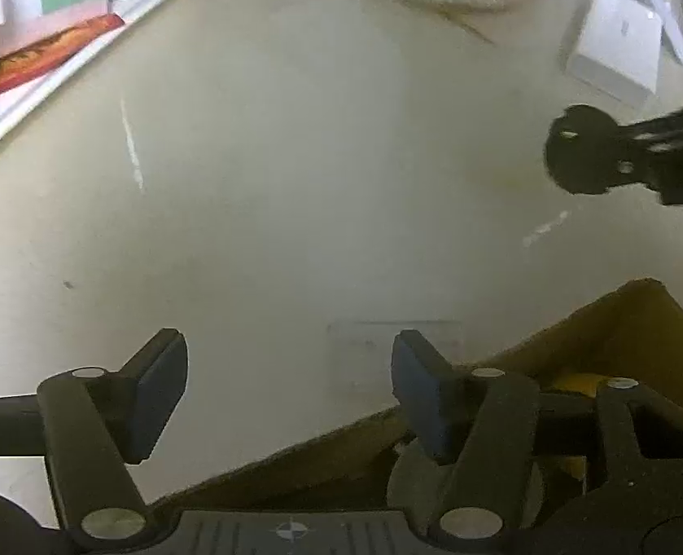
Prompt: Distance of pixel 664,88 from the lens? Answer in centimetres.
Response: Approx. 47.6 centimetres.

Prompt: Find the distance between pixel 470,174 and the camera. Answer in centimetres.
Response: Approx. 37.2 centimetres.

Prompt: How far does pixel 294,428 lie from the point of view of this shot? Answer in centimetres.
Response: Approx. 26.9 centimetres.

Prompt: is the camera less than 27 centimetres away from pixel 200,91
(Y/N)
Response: N.

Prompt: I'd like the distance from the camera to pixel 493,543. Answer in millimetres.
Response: Approx. 63 millimetres.

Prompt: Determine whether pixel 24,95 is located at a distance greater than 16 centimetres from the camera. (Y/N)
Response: Y.

